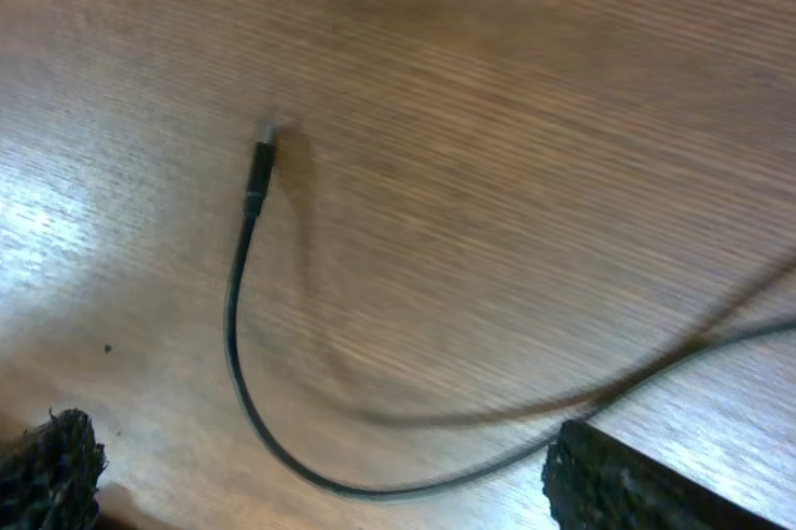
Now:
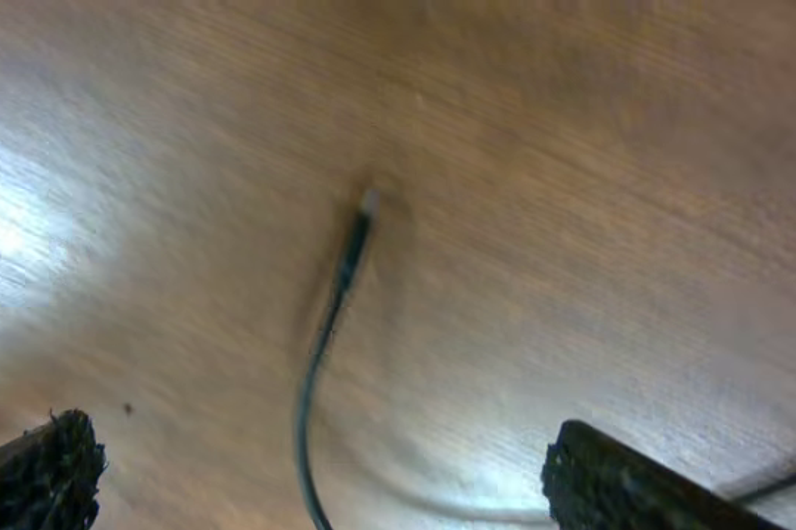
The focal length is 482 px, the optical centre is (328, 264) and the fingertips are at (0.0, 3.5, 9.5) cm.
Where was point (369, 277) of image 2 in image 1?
[282, 204]
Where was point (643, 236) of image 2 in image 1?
[510, 139]
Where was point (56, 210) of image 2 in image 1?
[32, 179]
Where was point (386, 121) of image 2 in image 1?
[277, 61]
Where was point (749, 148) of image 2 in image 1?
[590, 42]
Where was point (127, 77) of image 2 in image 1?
[72, 56]
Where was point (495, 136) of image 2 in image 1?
[369, 61]
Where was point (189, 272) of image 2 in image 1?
[139, 218]
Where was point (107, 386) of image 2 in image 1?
[90, 329]
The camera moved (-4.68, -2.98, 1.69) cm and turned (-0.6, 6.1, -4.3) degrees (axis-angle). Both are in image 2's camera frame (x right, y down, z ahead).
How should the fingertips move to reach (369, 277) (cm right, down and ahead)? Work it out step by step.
Same point in image 1: (282, 204)
Lens distortion: small
Corrected for the turn = (282, 204) rotated by (0.6, -6.1, 4.3) degrees = (234, 193)
Shift in x = 234 - 369 = -135 px
Pixels from centre = 234 - 328 = -94 px
Depth = (focal length · move right - pixels from centre · move ahead) / shift = (482 · (-4.68) - (-94) · 1.69) / (-135) = (-2255.76 - (-158.86)) / (-135) = -2096.9 / (-135) = 15.5 cm
Right of the camera = (x - centre x) · depth / focal length = (369 - 328) · 15.5 / 482 = 1.3 cm
Down from the camera = (y - centre y) · depth / focal length = (277 - 264) · 15.5 / 482 = 0.4 cm
Offset = (right, down, depth) - fingertips = (1.3, 0.4, 15.5) - (0.0, 3.5, 9.5) = (1.3, -3.1, 6.0) cm
Would closing now pinch that exact spot? no
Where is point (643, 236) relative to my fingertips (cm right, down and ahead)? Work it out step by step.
Same point in image 1: (510, 139)
Lens distortion: small
Corrected for the turn = (510, 139) rotated by (0.6, -6.1, 4.3) degrees = (462, 150)
Shift in x = 462 - 643 = -181 px
Pixels from centre = 462 - 328 = 134 px
Depth = (focal length · move right - pixels from centre · move ahead) / shift = (482 · (-4.68) - 134 · 1.69) / (-181) = (-2255.76 - 226.46) / (-181) = -2482.22 / (-181) = 13.7 cm
Right of the camera = (x - centre x) · depth / focal length = (643 - 328) · 13.7 / 482 = 9.0 cm
Down from the camera = (y - centre y) · depth / focal length = (236 - 264) · 13.7 / 482 = -0.8 cm
Offset = (right, down, depth) - fingertips = (9.0, -0.8, 13.7) - (0.0, 3.5, 9.5) = (9.0, -4.3, 4.2) cm
Would closing now pinch that exact spot? no
